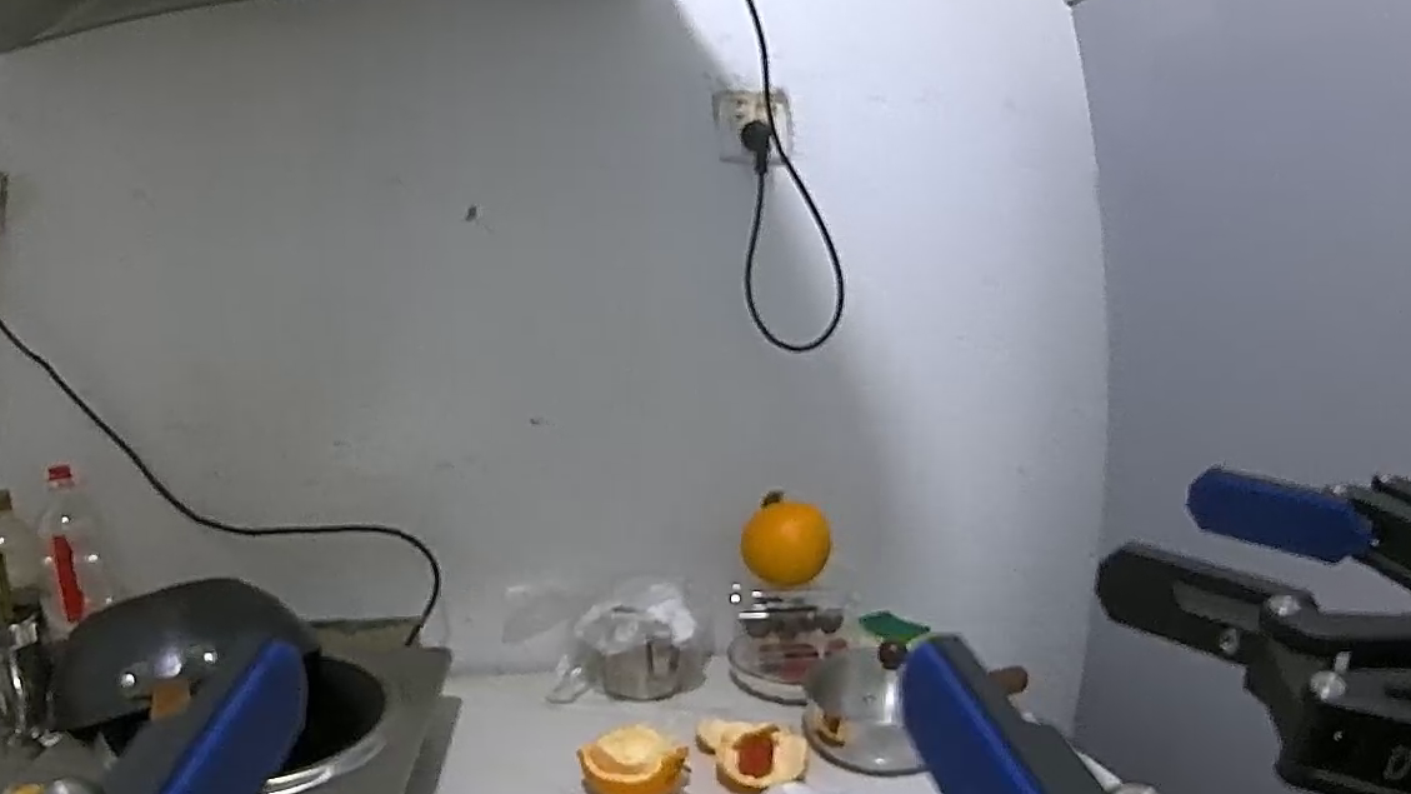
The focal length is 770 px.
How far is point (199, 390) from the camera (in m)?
0.81
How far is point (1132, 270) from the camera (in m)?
0.66
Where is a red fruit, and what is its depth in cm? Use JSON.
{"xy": [755, 757], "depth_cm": 62.3}
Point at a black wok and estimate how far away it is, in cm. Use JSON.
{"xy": [178, 650], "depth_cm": 56.7}
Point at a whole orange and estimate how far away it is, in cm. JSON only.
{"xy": [786, 540], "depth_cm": 75.3}
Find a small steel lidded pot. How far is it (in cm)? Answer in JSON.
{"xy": [859, 719], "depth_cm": 60.2}
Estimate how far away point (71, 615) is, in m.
0.71
